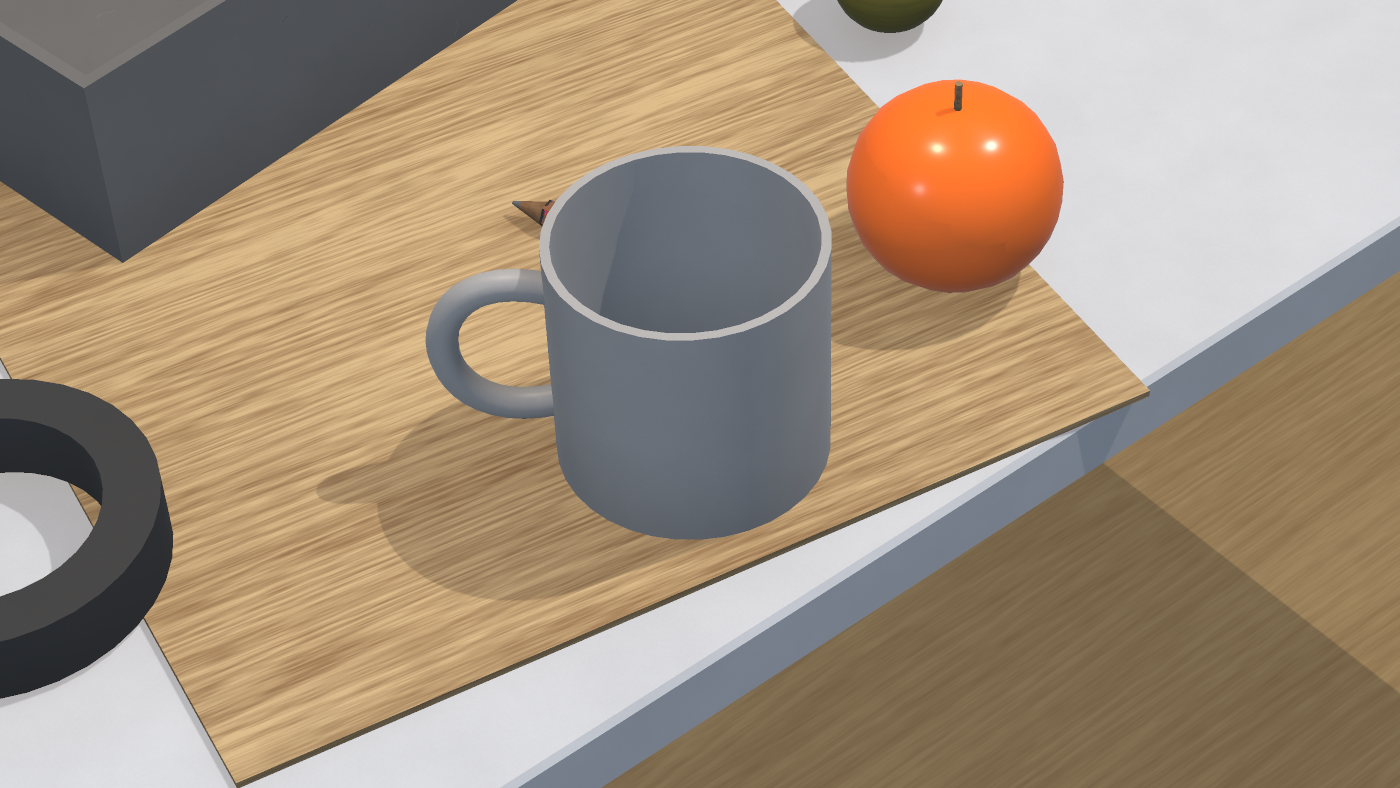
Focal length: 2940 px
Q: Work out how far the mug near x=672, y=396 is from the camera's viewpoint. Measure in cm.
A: 85.1
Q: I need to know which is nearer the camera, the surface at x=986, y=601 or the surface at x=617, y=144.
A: surface at x=617, y=144
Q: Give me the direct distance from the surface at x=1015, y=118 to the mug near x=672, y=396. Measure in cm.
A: 16.4
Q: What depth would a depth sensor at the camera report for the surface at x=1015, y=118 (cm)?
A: 93.7
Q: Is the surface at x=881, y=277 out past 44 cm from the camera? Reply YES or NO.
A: YES
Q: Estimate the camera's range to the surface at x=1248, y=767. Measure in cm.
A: 179.0
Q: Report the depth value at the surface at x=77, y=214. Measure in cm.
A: 99.5
